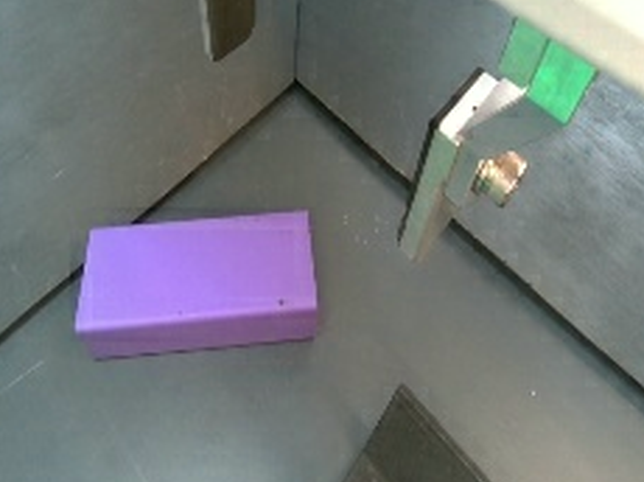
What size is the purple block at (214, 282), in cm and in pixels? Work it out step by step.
Actual span: about 14.6 cm
Edge pixels: (82, 295), (310, 274)
Span in the image = sqrt((310 - 82)^2 + (295 - 274)^2) = 229 px
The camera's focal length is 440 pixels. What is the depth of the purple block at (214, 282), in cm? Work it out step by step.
Distance from the camera = focal length * actual span / span in the image = 440 * 14.6 / 229 = 28.1 cm
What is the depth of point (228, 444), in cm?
27.0
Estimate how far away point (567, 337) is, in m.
0.301
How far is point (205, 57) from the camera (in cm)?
36.2
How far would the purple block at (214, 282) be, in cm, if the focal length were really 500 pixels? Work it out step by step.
Distance from the camera = focal length * actual span / span in the image = 500 * 14.6 / 229 = 31.9 cm
